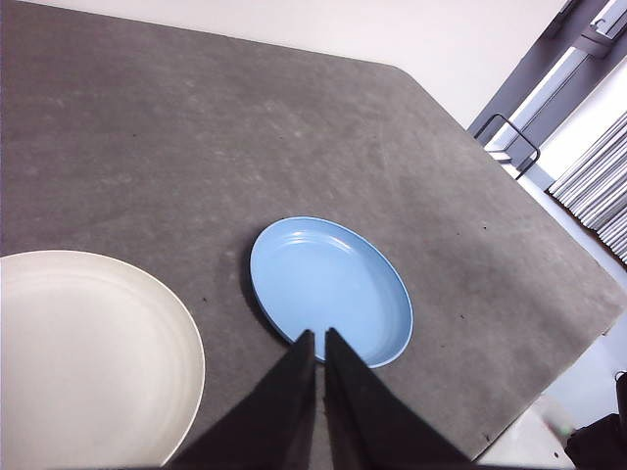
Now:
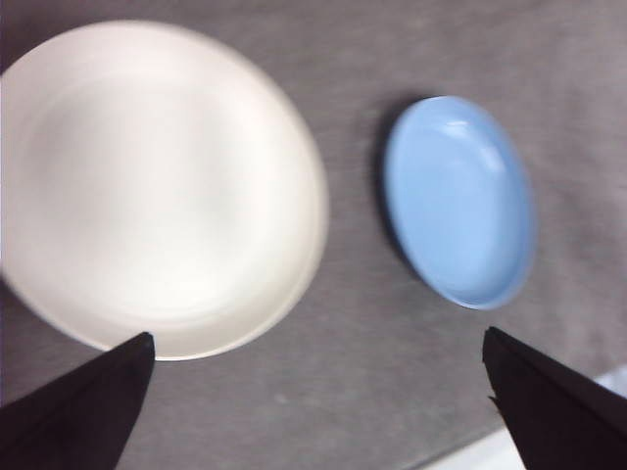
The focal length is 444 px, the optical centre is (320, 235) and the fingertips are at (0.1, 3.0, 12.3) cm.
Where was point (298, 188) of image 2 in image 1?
[177, 332]
